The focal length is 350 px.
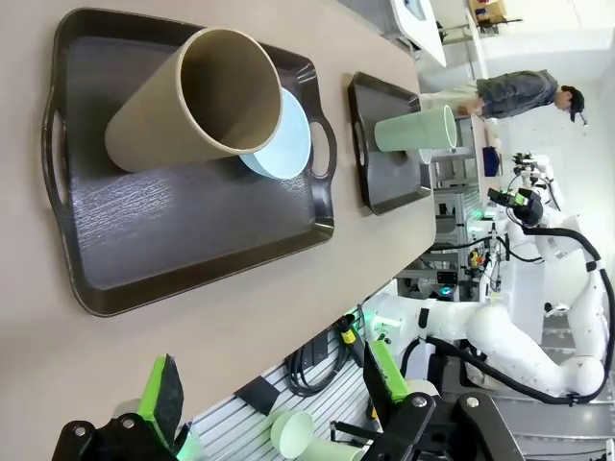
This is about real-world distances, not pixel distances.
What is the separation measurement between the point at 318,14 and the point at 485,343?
0.837 meters

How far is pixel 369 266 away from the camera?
0.692m

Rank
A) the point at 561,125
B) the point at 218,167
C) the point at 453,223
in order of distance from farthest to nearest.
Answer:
the point at 561,125 > the point at 453,223 > the point at 218,167

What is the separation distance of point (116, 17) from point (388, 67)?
709mm

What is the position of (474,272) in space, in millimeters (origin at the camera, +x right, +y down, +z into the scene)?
(1222, 239, 2234)

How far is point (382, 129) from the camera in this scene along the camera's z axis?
2.257 ft

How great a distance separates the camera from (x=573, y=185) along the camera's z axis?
3396 millimetres

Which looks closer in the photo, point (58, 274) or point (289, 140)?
point (58, 274)

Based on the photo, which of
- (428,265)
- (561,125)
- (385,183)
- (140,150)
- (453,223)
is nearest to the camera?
(140,150)

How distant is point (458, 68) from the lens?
3.359 meters

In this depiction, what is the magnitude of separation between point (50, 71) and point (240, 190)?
260mm

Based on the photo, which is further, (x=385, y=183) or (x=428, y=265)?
(x=428, y=265)

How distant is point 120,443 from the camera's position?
0.265 feet

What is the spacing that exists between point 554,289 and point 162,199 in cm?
449.5

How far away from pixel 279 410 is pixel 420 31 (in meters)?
1.330

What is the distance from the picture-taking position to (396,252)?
79.9 centimetres

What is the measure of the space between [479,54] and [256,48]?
3560 millimetres

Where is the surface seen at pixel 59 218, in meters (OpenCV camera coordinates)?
(-0.193, -0.016, 0.233)

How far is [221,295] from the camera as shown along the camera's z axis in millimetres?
403

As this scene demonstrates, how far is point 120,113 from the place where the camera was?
246mm

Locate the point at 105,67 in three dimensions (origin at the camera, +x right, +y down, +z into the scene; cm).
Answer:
(-19.0, -16.6, 27.5)

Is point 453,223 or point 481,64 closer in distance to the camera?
point 453,223

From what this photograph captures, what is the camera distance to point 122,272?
0.301m
